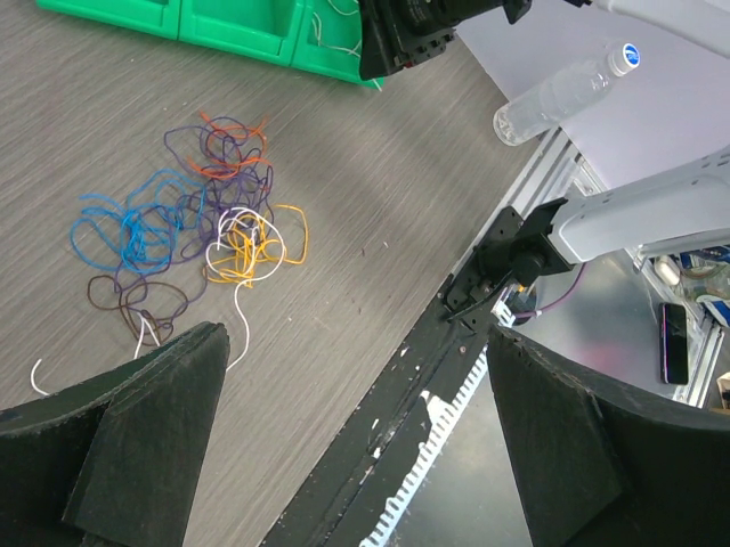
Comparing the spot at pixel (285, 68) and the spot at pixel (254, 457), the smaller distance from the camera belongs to the spot at pixel (254, 457).
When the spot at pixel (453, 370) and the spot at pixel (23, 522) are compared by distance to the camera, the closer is the spot at pixel (23, 522).
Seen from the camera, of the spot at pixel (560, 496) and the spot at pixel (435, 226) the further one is the spot at pixel (435, 226).
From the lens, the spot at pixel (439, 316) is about 60 centimeters away.
